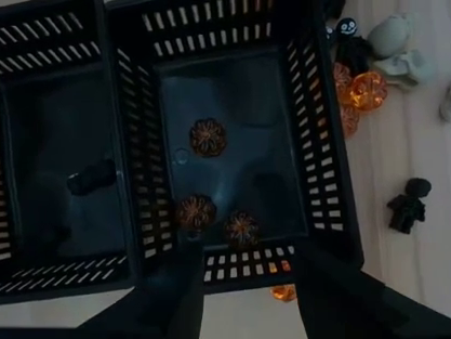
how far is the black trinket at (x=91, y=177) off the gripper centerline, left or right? The left/right displacement of the black trinket at (x=91, y=177) relative to the tool tip is 0.091 m to the left.
